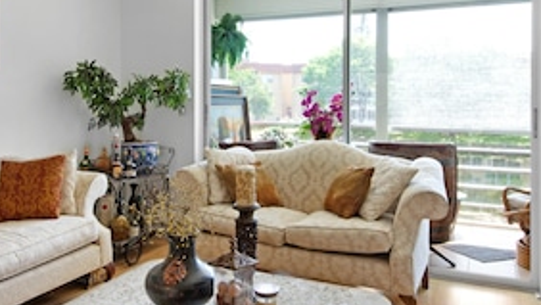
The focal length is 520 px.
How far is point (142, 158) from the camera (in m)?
4.109
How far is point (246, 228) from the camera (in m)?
2.104
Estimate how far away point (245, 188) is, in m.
2.135
